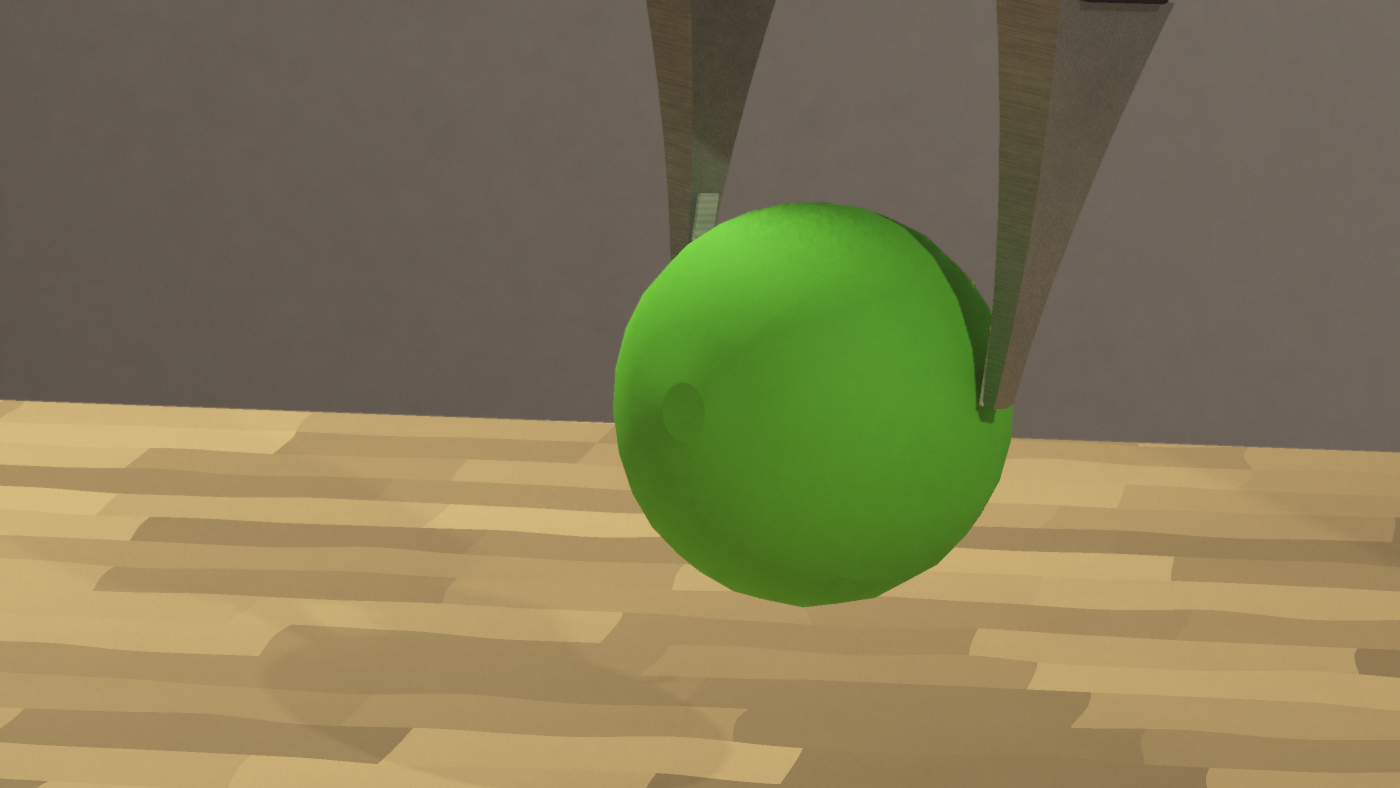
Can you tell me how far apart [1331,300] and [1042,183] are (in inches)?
105.94

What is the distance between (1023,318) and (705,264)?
61mm

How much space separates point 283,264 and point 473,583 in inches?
109.88

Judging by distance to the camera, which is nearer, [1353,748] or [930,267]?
[930,267]

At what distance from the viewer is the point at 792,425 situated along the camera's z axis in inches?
34.35

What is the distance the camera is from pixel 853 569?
887mm

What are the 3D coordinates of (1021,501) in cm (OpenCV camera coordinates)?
(8.3, 2.8, 123.6)

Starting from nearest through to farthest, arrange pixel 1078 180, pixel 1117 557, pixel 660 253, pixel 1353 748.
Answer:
1. pixel 1078 180
2. pixel 1353 748
3. pixel 1117 557
4. pixel 660 253

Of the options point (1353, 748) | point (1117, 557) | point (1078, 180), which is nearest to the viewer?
point (1078, 180)

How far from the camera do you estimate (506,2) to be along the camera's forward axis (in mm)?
3784

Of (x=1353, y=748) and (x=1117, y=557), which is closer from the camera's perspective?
(x=1353, y=748)

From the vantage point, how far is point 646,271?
3773 mm

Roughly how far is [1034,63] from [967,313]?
0.056 metres

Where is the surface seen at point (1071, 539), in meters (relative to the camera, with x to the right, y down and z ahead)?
(0.093, 0.036, 1.194)

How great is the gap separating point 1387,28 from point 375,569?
2.399 m

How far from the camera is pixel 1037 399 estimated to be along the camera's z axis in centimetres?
364.5

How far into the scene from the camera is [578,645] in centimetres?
109.1

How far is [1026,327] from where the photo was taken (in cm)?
87.9

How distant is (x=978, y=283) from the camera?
364.9cm

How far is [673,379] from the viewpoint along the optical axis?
34.86 inches

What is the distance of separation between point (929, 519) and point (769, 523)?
0.100 feet

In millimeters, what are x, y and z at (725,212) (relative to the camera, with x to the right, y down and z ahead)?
(20, -142, 3733)

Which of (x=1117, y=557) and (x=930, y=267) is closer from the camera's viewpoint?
(x=930, y=267)
